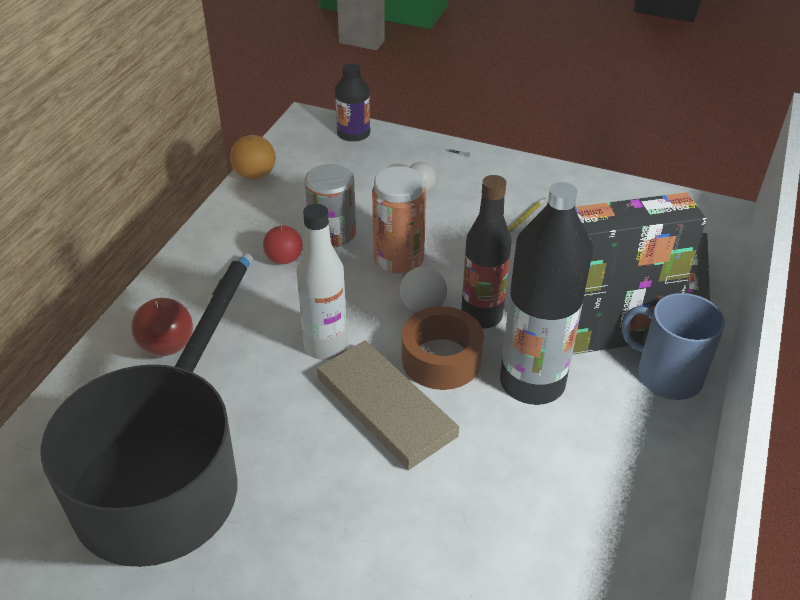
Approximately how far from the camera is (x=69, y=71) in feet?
4.418

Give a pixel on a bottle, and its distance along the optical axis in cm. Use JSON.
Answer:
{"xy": [487, 257], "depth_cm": 116.8}

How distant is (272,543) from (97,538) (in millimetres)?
188

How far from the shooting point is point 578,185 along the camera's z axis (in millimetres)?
1504

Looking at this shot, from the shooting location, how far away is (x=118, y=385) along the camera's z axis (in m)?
1.057

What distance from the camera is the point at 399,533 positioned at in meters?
1.021

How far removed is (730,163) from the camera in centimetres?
270.7

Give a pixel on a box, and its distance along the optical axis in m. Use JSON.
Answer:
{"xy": [388, 404], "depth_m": 1.129}

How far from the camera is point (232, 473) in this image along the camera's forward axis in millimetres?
1026

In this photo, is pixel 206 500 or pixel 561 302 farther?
pixel 561 302

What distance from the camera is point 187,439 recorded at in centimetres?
111.1

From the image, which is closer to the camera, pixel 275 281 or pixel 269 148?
pixel 275 281

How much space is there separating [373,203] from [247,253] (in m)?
0.214

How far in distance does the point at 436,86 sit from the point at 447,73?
3.78 inches

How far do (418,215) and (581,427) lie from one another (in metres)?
0.375

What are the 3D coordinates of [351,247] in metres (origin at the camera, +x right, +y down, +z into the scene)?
(-0.075, -0.081, 1.385)

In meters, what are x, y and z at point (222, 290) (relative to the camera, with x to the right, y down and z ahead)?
(-0.221, -0.012, 1.113)

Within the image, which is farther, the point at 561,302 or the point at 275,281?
the point at 275,281

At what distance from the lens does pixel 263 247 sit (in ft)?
4.383
